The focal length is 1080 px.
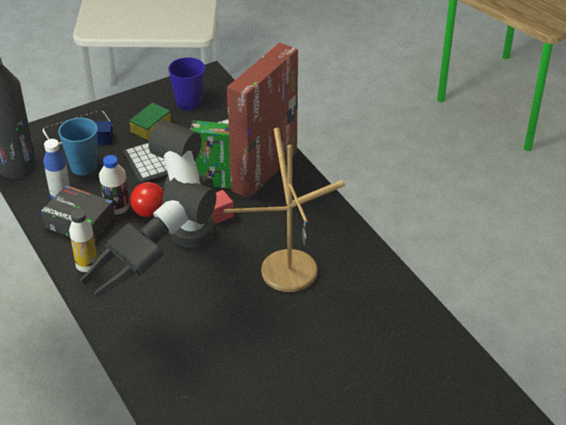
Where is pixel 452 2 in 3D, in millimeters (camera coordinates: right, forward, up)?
(560, 3582, 693)

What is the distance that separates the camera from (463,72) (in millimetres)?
3993

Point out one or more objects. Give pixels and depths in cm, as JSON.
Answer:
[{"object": "bottle", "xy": [114, 184], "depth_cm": 236.9}]

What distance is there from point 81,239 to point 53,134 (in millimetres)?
481

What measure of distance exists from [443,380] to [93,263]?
77.0 cm

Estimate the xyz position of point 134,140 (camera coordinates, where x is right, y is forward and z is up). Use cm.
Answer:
(-36.0, 262.0, 17.4)

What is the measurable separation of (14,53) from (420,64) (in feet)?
5.007

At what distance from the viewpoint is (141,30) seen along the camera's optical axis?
337.6 centimetres

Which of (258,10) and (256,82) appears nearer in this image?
(256,82)

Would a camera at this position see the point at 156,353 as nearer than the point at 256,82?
Yes

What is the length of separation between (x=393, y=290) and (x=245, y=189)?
0.427 m

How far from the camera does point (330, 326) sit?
2.185 m

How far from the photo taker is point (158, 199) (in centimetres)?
238.1

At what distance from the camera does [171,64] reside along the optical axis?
266.9cm

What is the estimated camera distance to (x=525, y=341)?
305.1cm

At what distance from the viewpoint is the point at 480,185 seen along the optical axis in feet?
11.590

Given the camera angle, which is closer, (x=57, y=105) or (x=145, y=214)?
(x=145, y=214)

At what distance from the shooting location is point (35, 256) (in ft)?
10.817
